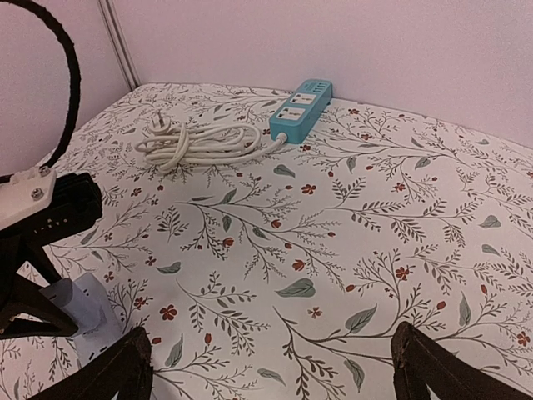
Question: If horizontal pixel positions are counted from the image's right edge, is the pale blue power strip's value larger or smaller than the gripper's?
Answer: Smaller

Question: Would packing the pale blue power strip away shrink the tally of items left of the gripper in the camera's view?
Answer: No

